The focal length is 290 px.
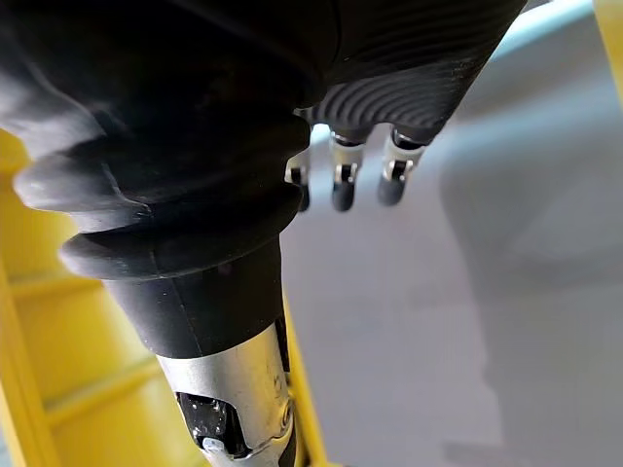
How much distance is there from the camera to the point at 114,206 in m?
0.056

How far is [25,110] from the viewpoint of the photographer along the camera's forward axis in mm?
46

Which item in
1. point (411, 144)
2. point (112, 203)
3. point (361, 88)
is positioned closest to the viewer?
point (112, 203)

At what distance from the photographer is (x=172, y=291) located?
71 millimetres

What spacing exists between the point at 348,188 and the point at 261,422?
5.58 inches

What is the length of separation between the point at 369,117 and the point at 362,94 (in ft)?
0.049

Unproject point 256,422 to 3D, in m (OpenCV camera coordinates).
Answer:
(-0.016, 0.060, 0.099)

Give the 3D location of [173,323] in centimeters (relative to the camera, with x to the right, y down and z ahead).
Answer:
(-3.4, 2.1, 7.7)

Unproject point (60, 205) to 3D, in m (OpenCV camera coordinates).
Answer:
(-0.049, -0.008, 0.059)

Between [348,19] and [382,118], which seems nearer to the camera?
[348,19]

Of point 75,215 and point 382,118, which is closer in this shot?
point 75,215

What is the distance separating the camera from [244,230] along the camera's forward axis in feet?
0.210

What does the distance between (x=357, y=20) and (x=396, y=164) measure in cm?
11.9

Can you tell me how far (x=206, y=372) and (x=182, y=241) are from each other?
4.8cm

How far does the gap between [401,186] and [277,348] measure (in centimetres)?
13.5

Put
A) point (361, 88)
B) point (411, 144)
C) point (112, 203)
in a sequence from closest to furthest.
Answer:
point (112, 203), point (361, 88), point (411, 144)

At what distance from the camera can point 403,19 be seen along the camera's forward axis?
60 millimetres

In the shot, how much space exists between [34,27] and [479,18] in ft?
0.264

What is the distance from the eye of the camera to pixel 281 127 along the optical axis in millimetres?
61

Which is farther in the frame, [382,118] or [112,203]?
[382,118]

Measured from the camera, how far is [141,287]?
0.229ft

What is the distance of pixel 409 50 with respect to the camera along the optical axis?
66 millimetres

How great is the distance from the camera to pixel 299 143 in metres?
0.068
